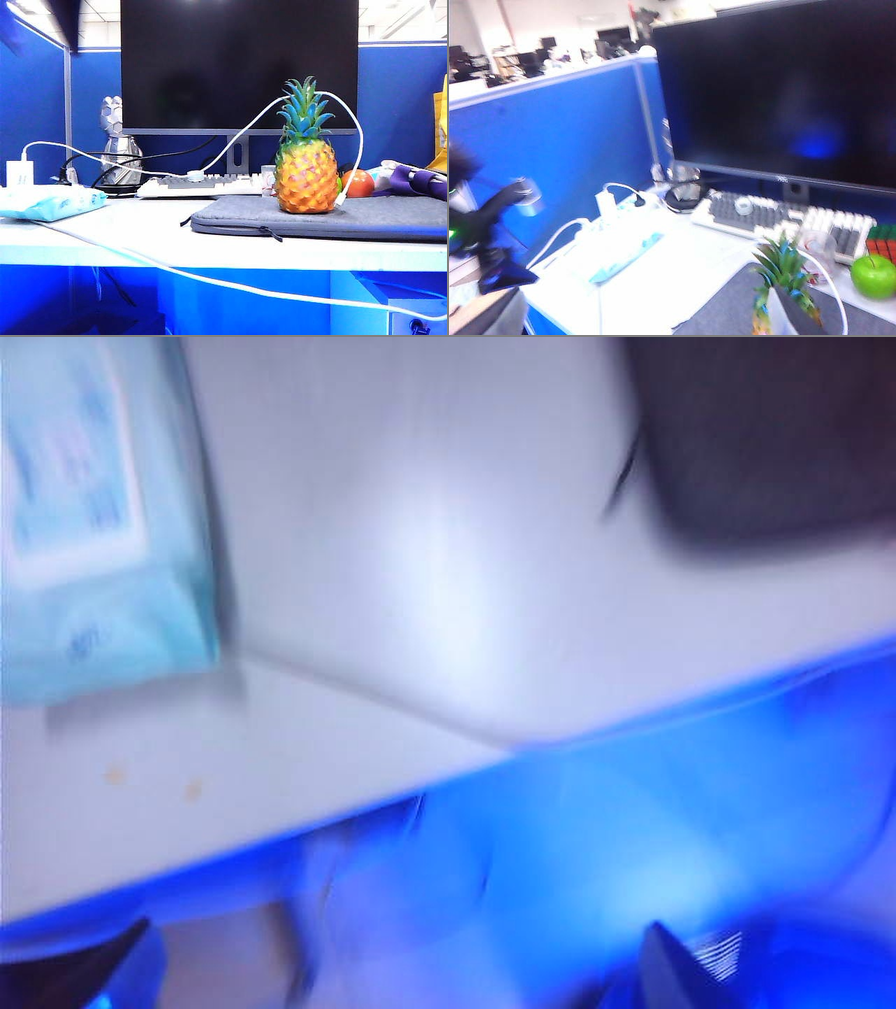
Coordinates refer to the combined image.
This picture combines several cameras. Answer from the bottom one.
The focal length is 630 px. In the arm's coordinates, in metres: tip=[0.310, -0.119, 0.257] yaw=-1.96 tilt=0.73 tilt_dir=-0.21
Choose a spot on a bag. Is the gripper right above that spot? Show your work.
Bag: pixel (770, 435)
Where the gripper would land: (508, 846)
Offset right in the image ≈ 0.130 m
Offset up in the image ≈ 0.203 m
Image right, in the arm's axes = (cos(yaw), sin(yaw)) = (cos(-1.96), sin(-1.96)) = (-0.379, -0.925)
Image up, in the arm's axes = (-sin(yaw), cos(yaw)) = (0.925, -0.379)
Move = offset right × image right + offset up × image up = 0.130 × (-0.379, -0.925) + 0.203 × (0.925, -0.379) = (0.139, -0.197) m
Goal = tip + move = (0.310, -0.119) + (0.139, -0.197) = (0.449, -0.316) m
Length of the move = √(0.139² + (-0.197)²) = 0.241 m
Lined up (within 0.02 m)? 0.241 ≥ 0.02, so no
